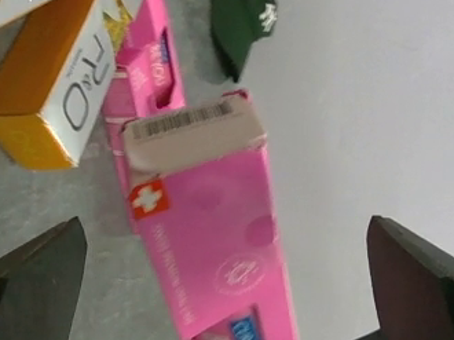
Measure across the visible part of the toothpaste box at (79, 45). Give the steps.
Actual size ≈ 5.7 cm
Endpoints: (25, 23), (114, 60)
Apparent size = √((114 − 25)² + (60 − 23)²) = 96 px
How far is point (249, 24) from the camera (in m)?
0.772
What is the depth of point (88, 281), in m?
0.407
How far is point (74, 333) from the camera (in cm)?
38.9
